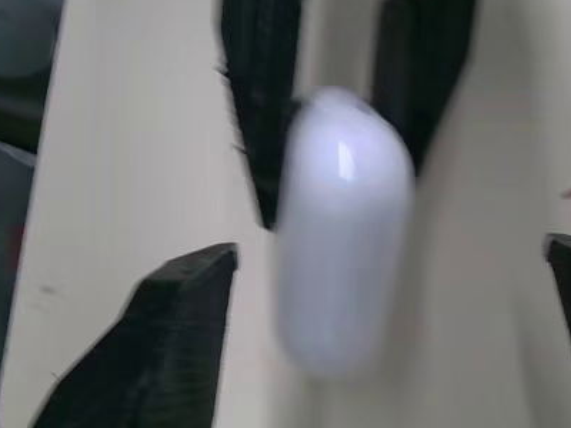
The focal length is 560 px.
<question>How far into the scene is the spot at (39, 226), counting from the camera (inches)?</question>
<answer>Approximately 6.9 in.</answer>
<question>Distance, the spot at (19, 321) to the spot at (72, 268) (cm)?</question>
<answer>2.1 cm or so.</answer>
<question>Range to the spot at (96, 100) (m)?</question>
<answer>I'd say 0.180 m.</answer>
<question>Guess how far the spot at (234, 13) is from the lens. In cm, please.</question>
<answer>It's 10.1 cm away.</answer>
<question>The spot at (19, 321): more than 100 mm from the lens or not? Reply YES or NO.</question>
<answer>YES.</answer>
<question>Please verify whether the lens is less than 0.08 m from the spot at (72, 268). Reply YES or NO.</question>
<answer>NO.</answer>
